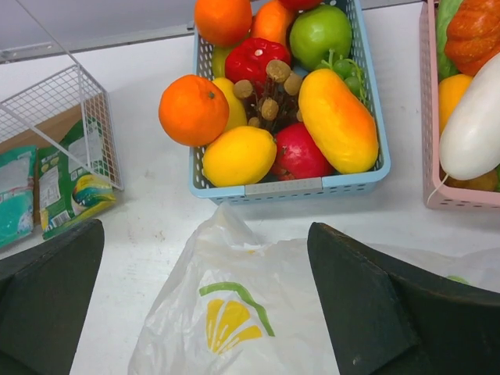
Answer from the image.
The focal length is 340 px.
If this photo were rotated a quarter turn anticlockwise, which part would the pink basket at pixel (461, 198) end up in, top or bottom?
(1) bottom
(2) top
(2)
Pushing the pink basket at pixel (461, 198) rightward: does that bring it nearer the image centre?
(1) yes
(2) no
(2)
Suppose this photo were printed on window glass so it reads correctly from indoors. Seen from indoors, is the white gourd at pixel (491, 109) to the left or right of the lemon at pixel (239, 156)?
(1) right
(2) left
(1)
